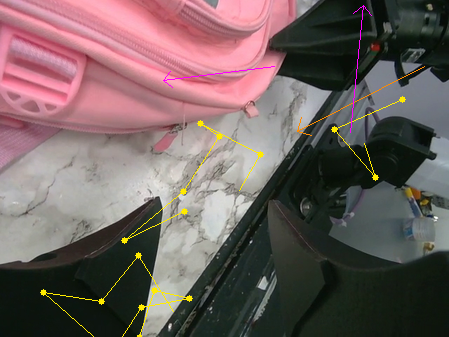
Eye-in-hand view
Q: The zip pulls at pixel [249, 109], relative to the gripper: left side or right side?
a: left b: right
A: b
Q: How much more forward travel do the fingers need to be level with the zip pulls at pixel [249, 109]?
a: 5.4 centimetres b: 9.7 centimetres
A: b
